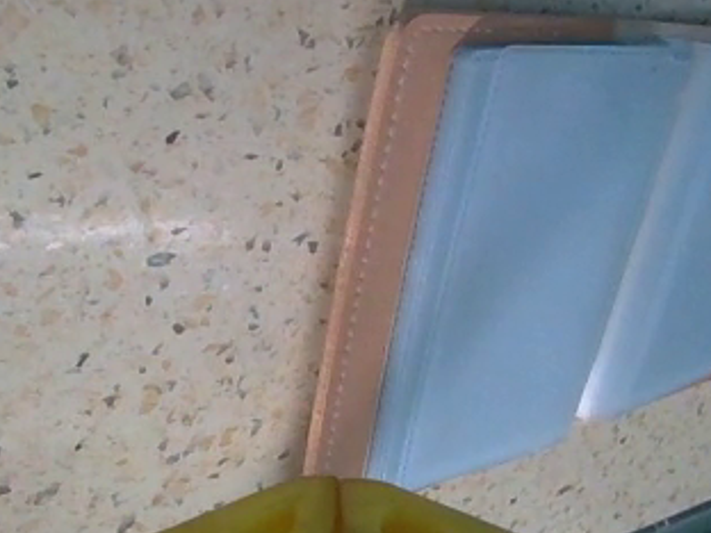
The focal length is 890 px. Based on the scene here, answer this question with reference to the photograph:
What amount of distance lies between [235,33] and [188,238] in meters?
0.033

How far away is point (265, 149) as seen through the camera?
14.0cm

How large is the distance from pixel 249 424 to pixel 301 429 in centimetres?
1.4

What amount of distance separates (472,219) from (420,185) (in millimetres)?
16

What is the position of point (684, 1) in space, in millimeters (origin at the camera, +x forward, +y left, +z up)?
(191, -72, 58)

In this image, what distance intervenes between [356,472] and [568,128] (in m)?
0.078

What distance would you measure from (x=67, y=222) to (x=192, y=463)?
0.057 m

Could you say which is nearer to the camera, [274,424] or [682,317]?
[274,424]

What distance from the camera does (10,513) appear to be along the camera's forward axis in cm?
14.2

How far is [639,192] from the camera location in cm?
19.1

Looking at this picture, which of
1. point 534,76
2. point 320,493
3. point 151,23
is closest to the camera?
point 320,493

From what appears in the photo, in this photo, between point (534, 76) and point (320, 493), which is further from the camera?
point (534, 76)

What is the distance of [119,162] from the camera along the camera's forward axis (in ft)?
0.412

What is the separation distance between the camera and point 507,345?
186mm

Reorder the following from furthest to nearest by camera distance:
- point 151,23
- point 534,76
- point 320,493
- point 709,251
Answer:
point 709,251 → point 534,76 → point 151,23 → point 320,493

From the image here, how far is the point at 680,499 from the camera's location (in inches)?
12.50

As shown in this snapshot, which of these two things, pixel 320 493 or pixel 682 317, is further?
pixel 682 317

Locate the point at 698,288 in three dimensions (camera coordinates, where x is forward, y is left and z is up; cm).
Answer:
(22.9, -8.7, -0.5)

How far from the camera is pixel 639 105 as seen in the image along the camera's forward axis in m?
0.177

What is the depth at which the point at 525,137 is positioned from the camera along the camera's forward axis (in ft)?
0.530

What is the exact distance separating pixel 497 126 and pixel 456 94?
0.014m

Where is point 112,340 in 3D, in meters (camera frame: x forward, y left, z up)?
(0.139, 0.038, -0.011)

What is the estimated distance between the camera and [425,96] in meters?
0.144
